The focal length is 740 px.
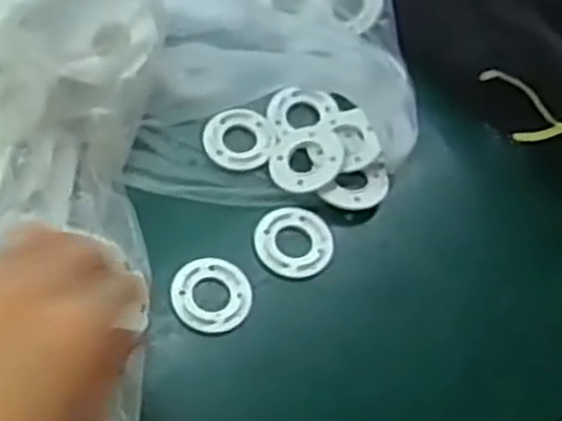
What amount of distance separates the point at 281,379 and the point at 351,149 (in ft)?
0.481

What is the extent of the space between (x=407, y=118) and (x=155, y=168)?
0.153 metres

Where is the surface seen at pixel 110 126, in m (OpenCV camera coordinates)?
(-0.101, -0.050, 0.427)

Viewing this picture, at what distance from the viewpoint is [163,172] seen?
0.448 m

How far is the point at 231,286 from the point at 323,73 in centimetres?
14.5

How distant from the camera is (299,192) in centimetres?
45.1

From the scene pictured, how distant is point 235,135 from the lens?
18.81 inches

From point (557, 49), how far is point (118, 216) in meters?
0.271

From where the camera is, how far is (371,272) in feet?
1.493

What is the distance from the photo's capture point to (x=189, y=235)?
435mm

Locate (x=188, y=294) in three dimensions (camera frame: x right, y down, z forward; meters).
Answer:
(-0.053, 0.047, 0.414)

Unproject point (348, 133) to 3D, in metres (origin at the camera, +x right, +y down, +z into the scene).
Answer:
(0.038, -0.046, 0.475)

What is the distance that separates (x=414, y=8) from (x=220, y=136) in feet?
0.546

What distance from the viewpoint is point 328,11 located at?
1.712ft

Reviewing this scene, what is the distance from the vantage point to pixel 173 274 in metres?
0.418

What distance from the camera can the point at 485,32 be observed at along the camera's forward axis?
506mm

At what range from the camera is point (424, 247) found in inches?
18.50
